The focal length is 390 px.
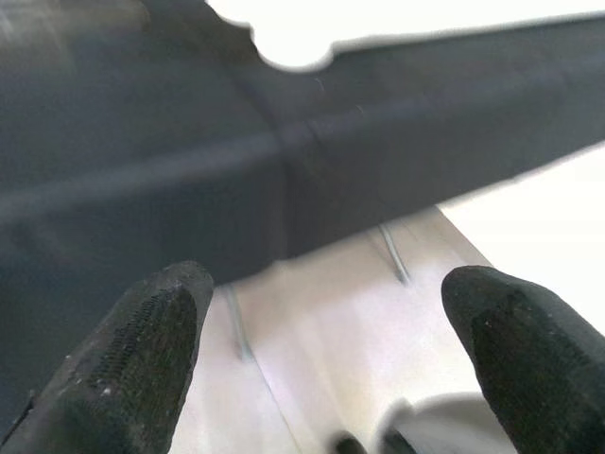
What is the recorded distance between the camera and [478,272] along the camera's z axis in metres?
0.093

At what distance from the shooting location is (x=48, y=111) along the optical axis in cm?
20.8

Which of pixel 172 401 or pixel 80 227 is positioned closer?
pixel 172 401

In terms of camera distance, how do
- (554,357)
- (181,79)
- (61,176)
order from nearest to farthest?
(554,357)
(61,176)
(181,79)

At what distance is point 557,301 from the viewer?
74mm

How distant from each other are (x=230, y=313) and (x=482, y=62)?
0.756 metres

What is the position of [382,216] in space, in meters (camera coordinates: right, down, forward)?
(0.057, -0.006, 0.294)

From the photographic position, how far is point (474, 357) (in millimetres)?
84

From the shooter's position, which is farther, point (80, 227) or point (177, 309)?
point (80, 227)

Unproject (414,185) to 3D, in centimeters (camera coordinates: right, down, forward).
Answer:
(8.0, -2.8, 28.8)

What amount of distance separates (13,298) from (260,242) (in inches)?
5.24

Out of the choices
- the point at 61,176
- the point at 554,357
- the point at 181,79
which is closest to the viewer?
the point at 554,357

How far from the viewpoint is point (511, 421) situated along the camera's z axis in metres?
0.072

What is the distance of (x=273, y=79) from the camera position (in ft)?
0.827

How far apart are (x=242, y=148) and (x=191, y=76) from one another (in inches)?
2.97

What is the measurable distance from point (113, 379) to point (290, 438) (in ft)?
2.659

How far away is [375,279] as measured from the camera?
99.5 cm

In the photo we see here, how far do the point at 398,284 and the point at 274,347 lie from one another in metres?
0.359

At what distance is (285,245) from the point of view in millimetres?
264

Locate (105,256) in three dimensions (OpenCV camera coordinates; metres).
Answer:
(-0.106, 0.018, 0.199)

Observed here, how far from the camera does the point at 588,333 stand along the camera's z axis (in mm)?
66

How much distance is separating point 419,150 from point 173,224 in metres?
0.170

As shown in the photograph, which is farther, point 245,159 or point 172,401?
point 245,159
